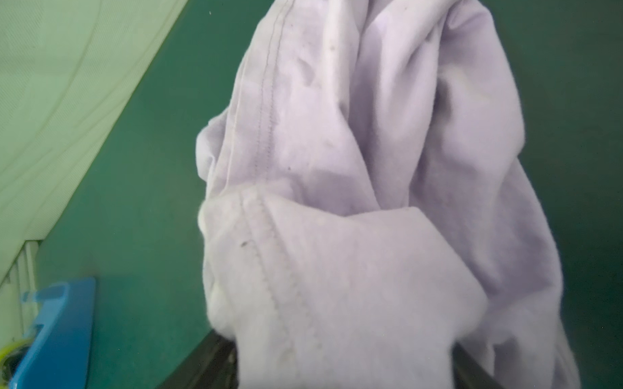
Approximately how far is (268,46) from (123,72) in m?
0.332

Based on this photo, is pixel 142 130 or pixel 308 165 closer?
pixel 308 165

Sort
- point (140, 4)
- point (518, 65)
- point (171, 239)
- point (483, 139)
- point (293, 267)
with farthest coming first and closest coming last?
point (140, 4) > point (171, 239) > point (518, 65) > point (483, 139) > point (293, 267)

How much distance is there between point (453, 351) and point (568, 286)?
3.36 inches

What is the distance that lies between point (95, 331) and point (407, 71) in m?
0.394

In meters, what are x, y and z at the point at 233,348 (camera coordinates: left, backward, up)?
(0.024, -0.074, -0.045)

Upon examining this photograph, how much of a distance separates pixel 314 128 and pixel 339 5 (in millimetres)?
66

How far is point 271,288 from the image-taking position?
0.069 meters

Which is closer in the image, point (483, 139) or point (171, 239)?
point (483, 139)

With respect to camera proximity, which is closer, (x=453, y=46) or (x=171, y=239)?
(x=453, y=46)

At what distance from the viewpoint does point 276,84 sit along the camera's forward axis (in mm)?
117

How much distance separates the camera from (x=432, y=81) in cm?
10.3

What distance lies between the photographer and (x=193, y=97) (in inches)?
10.23

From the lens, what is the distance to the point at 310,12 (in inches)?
5.23

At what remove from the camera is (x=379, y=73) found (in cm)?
10.6

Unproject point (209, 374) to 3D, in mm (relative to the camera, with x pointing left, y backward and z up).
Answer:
(28, -66, -47)

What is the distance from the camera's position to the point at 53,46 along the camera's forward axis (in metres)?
0.282

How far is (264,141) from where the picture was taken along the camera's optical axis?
0.110 metres

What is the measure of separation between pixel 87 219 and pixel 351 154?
1.312 ft

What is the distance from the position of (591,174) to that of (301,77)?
0.149 metres

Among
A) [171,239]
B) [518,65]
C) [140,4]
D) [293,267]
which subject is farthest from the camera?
[140,4]

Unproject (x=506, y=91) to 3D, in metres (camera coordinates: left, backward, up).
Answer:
(-0.095, -0.105, 0.047)

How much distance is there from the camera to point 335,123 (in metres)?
0.099
